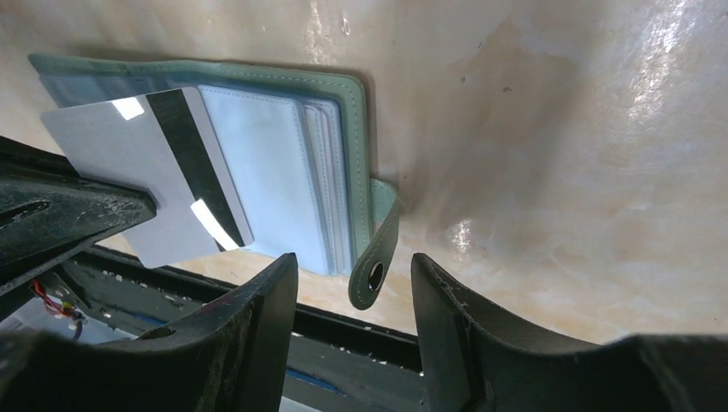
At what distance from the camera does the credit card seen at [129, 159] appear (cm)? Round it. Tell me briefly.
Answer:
The camera is 15 centimeters from the credit card seen at [129, 159].
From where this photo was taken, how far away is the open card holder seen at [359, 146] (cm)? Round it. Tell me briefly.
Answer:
Close to 13 centimeters.
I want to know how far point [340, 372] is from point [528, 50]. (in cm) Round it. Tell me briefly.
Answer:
Around 25 centimeters.
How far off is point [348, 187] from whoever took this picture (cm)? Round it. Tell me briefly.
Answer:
That's 15 centimeters.
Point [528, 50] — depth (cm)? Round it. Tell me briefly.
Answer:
About 10 centimeters.
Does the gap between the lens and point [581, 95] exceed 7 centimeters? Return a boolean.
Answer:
true
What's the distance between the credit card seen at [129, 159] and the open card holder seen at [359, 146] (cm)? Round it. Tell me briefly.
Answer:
approx 9 centimeters
